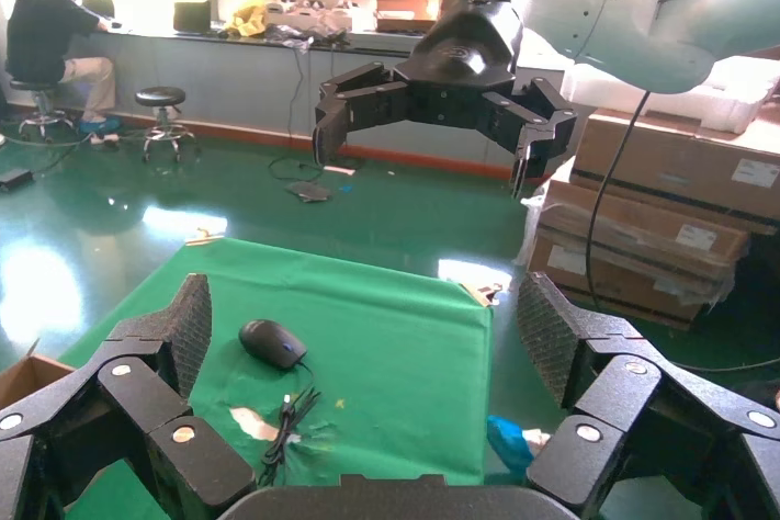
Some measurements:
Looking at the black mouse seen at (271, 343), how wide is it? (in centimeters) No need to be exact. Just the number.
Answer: 5
